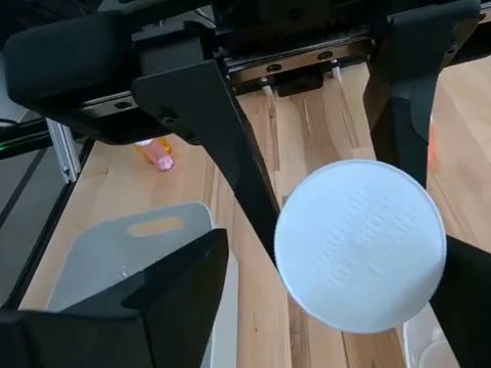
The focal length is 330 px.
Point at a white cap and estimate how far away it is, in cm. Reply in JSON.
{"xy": [361, 238], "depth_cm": 8.5}
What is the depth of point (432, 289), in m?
0.084
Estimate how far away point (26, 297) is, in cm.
37.6
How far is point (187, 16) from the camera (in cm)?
11.3
